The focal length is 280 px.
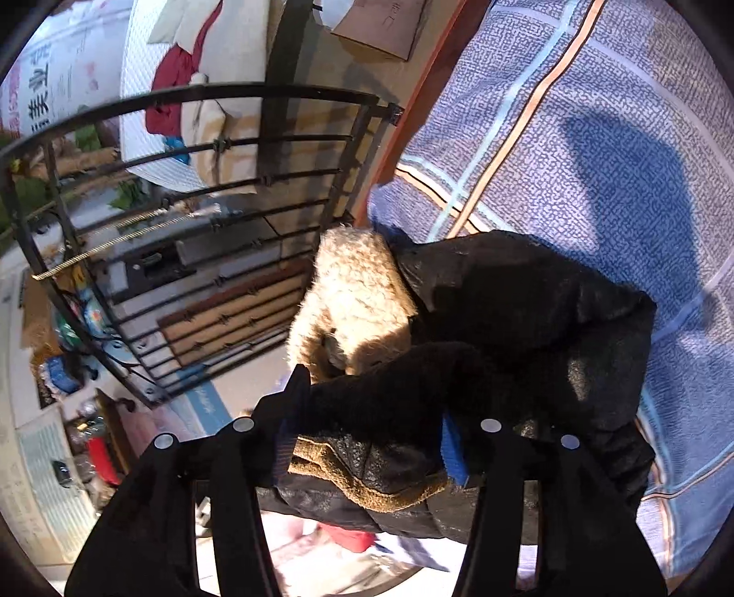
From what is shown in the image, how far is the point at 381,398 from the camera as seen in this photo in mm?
108

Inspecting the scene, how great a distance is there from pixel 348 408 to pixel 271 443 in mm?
42

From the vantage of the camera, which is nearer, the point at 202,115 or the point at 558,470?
the point at 558,470

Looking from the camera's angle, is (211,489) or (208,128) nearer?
(211,489)

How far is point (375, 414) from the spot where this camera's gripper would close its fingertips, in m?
0.03

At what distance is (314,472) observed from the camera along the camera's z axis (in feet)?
0.38

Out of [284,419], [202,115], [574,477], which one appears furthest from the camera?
[202,115]

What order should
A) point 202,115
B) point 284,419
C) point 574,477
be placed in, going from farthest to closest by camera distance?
point 202,115 > point 284,419 > point 574,477

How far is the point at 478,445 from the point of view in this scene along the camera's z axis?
0.238 feet

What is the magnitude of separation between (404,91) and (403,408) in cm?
84.7

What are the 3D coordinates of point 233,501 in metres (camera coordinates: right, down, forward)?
(-0.030, 0.047, 0.047)

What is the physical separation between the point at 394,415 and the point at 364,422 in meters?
0.01

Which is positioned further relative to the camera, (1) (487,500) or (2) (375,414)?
(2) (375,414)

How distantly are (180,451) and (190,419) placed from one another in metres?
1.59

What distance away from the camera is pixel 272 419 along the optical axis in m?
0.08

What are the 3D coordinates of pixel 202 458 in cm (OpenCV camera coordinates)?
(-5.0, 4.9, 6.6)

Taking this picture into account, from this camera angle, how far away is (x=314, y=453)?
108 millimetres

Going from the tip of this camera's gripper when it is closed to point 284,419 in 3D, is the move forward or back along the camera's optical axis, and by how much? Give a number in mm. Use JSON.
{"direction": "back", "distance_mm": 48}

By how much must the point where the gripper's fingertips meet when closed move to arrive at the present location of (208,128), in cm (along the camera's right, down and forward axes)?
(-56.6, -64.8, 64.7)

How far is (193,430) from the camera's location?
3.952ft

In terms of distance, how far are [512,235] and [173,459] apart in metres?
0.22

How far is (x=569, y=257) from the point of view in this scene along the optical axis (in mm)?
152

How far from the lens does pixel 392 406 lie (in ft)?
0.35

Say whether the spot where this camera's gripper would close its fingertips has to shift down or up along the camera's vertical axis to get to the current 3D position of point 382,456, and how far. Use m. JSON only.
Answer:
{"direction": "down", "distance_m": 0.028}

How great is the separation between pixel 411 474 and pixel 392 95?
0.90 meters

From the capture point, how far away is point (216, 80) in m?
0.71

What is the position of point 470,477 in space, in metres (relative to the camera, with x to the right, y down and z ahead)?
(0.030, 0.051, 0.064)
